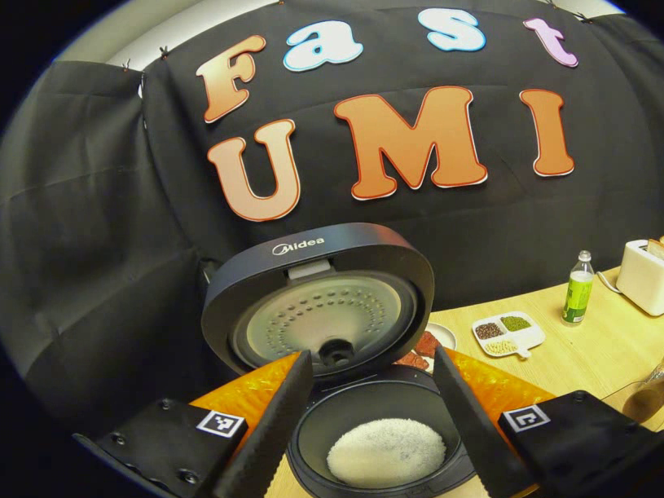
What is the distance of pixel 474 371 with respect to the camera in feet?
0.321

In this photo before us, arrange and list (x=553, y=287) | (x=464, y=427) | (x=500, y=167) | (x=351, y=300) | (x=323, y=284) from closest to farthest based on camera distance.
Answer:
(x=464, y=427) < (x=323, y=284) < (x=351, y=300) < (x=500, y=167) < (x=553, y=287)

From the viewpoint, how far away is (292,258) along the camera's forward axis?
178mm

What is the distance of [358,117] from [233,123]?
0.407 m

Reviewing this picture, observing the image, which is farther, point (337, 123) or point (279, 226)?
point (279, 226)

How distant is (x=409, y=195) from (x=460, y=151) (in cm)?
18.4

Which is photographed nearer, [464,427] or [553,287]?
[464,427]

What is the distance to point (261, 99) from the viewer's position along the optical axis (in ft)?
2.104

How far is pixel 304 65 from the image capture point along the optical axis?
0.566 meters

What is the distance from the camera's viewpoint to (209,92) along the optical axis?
0.679 metres

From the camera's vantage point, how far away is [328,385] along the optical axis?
12.91 inches

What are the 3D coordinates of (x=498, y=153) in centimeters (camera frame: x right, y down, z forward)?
(39.9, -26.8, 50.1)

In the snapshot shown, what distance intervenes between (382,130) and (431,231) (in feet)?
1.053

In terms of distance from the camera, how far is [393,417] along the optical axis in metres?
0.327

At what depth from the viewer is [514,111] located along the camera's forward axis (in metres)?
0.443

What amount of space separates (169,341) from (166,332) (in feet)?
0.119

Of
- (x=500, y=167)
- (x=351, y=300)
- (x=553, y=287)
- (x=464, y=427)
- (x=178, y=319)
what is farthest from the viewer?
(x=178, y=319)

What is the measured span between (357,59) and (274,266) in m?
0.687

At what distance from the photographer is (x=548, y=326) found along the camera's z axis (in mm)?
444

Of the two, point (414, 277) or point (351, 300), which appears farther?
point (351, 300)

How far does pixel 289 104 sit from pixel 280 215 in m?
0.374

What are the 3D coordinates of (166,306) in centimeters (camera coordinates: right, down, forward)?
(-55.9, 21.4, 72.6)

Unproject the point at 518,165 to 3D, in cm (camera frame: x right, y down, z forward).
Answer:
(45.5, -23.9, 49.1)
